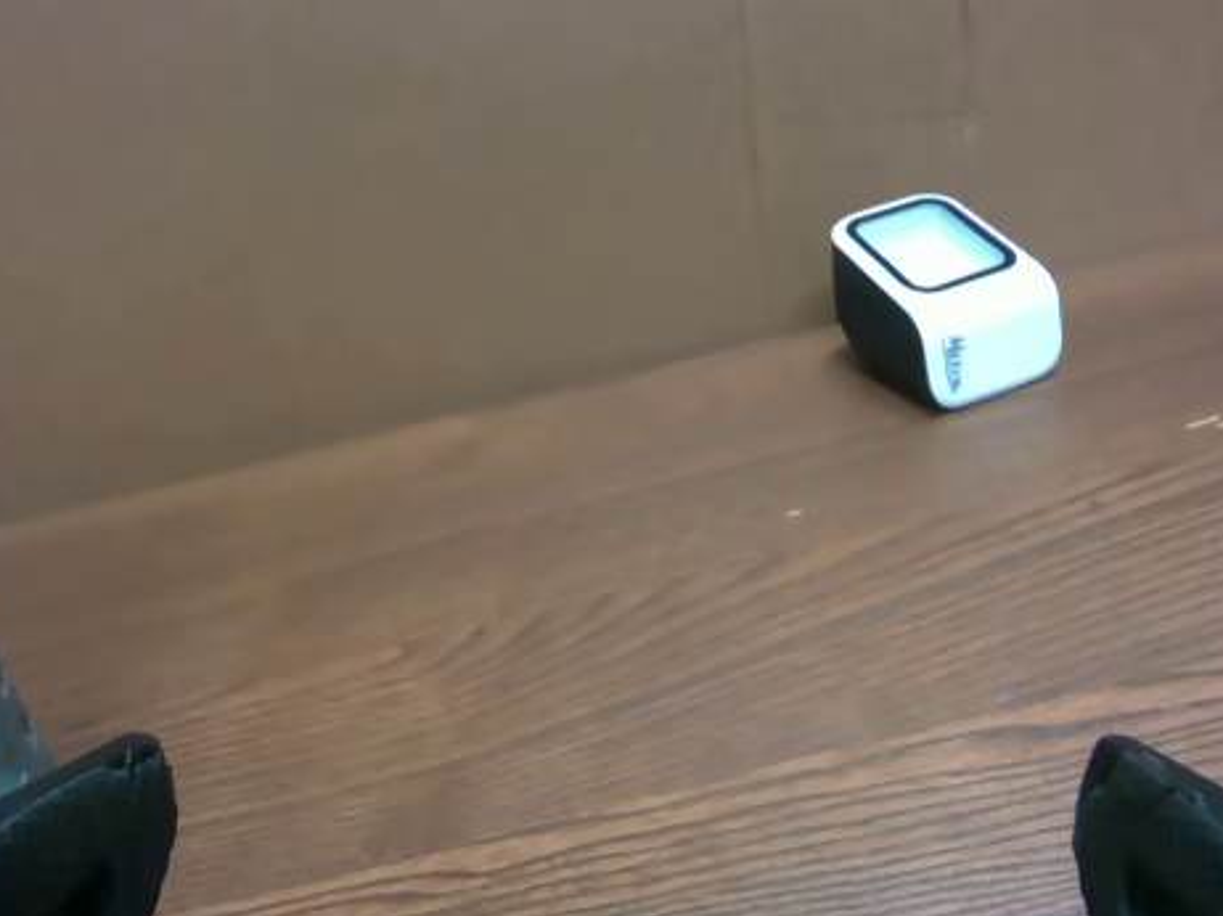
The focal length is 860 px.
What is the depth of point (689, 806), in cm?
29.0
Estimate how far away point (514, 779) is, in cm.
31.4
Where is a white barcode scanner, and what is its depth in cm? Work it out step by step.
Position in the image: (946, 300)
Endpoints: (846, 331), (1042, 266)
Size in pixels = sqrt((1042 - 846)^2 + (331 - 266)^2) = 206 px
Real size: about 11.3 cm
Depth = focal length * real size / size in pixels = 860 * 11.3 / 206 = 47.2 cm
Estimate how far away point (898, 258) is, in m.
0.489
